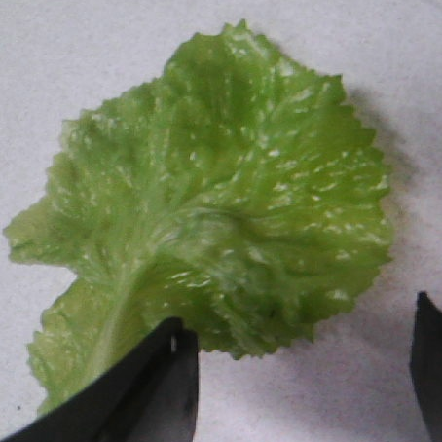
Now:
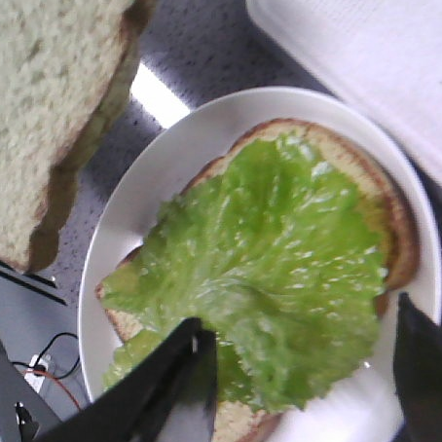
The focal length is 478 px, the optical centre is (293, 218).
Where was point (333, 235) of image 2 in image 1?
moved
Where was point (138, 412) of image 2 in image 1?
on the gripper
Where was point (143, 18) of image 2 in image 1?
out of view
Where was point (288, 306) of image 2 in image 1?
moved
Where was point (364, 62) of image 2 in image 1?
out of view
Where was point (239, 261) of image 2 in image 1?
moved
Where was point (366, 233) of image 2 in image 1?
moved
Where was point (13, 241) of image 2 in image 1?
out of view
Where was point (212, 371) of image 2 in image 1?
on the gripper
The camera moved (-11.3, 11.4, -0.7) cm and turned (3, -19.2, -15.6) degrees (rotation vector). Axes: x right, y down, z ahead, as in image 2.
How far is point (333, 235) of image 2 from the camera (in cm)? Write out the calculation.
In image 1: it moved, so can't triangulate
Estimated depth ≈ 16.7 cm
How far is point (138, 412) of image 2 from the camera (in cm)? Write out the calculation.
In image 1: it moves with the camera, so can't triangulate
Estimated depth ≈ 7.5 cm
